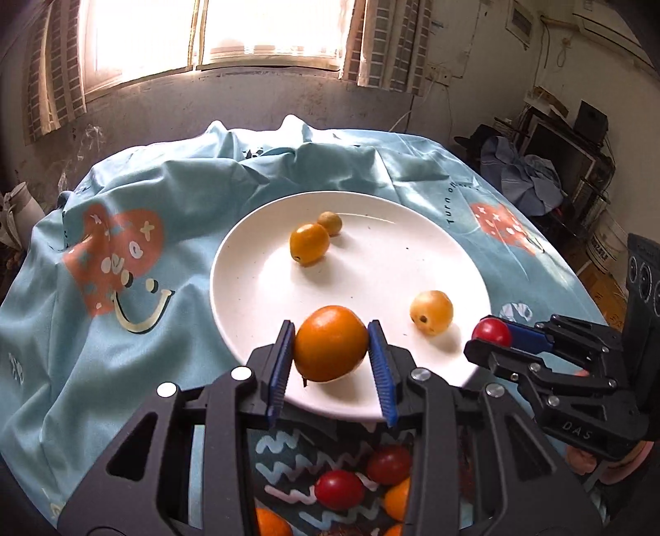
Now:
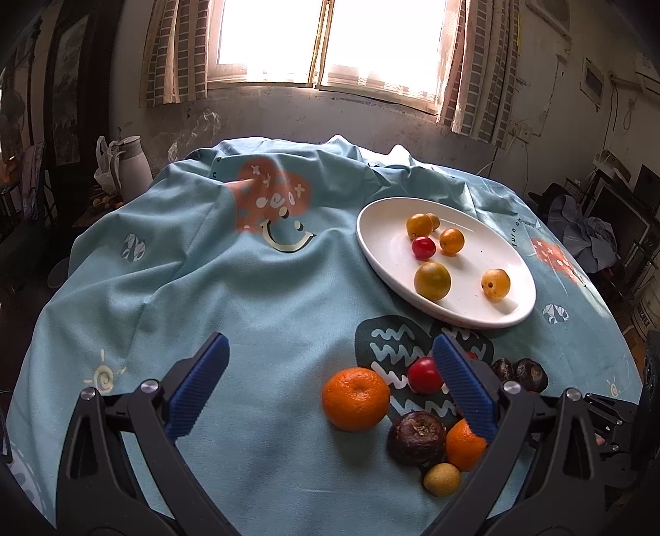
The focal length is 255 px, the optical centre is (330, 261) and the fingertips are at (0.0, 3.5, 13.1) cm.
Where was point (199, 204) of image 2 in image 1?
[46, 295]
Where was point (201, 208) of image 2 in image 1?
[46, 302]
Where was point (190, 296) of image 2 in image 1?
[66, 428]
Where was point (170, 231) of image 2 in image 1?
[29, 346]
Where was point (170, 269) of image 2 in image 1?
[44, 394]
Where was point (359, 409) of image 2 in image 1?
out of view
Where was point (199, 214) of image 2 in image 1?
[46, 314]
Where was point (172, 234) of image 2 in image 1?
[32, 350]
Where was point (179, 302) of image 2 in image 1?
[63, 437]
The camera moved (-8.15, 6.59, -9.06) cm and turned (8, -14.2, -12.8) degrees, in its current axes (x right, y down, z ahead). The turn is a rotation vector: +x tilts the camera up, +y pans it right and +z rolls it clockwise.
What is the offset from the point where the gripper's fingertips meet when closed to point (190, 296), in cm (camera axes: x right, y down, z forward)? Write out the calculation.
Match in image 1: (66, 428)
Lens distortion: too large to triangulate
Depth by eye ~ 20.1 cm
Right of the camera ~ -12.5 cm
Down from the camera ~ 3.1 cm
From the fingertips = (right, down, depth) - fingertips = (-12.5, 3.1, 20.1) - (0.0, 3.5, 13.1) = (-12.5, -0.4, 7.0) cm
Would closing now pinch that exact spot? no
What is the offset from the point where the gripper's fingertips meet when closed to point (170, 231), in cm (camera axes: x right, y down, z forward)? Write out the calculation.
Match in image 1: (29, 346)
Lens distortion: too large to triangulate
Depth by eye ~ 23.4 cm
Right of the camera ~ -17.3 cm
Down from the camera ~ -3.2 cm
From the fingertips = (right, down, depth) - fingertips = (-17.3, -3.2, 23.4) - (0.0, 3.5, 13.1) = (-17.3, -6.7, 10.3) cm
Would closing now pinch that exact spot? no
